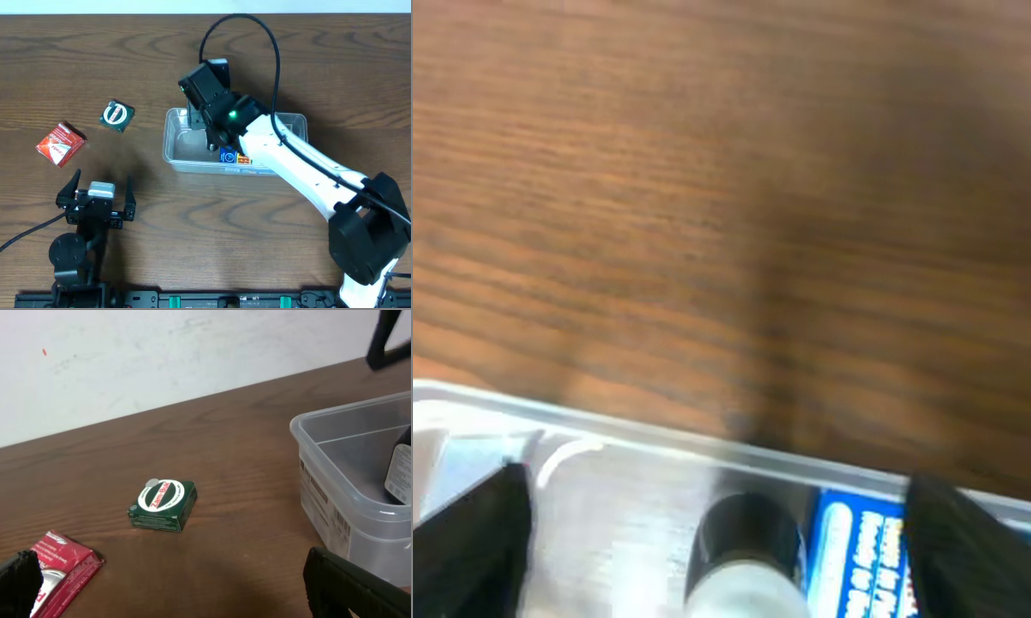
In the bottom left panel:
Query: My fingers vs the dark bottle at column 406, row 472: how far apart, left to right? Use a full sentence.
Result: I need to move sideways to line up with the dark bottle at column 406, row 472, and the move is 8.3 inches right.
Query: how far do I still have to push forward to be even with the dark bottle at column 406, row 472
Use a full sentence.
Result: To be level with the dark bottle at column 406, row 472, the gripper must still advance 5.6 inches.
